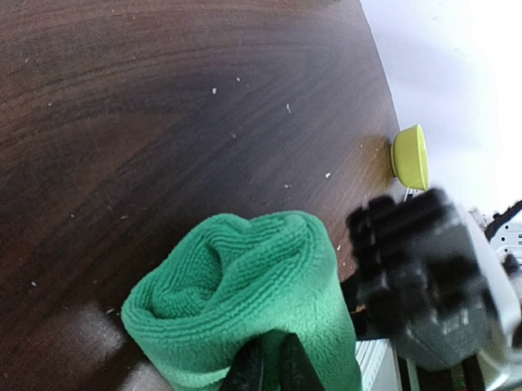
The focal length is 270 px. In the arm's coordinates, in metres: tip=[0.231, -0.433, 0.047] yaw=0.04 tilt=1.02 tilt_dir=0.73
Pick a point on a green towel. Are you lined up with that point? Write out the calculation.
Green towel: pixel (241, 278)
Where the gripper would land if lowered straight down: (203, 323)
Gap right in the image ≈ -0.021 m (measured in the arm's xy plane; from this camera angle, the point appears right of the landing spot)
Gap up in the image ≈ 0.028 m
Image right, in the arm's axes = (cos(yaw), sin(yaw)) = (cos(0.04), sin(0.04)) = (0.999, 0.040)
Image up, in the arm's axes = (-sin(yaw), cos(yaw)) = (-0.040, 0.999)
Move = gap right · image right + gap up · image up = -0.021 · (0.999, 0.040) + 0.028 · (-0.040, 0.999) = (-0.022, 0.027) m
Goal = tip + move = (0.231, -0.433) + (-0.022, 0.027) = (0.209, -0.406) m
Distance to move = √((-0.022)² + 0.027²) = 0.035 m
Lined up (within 0.02 m)? 0.035 ≥ 0.02, so no
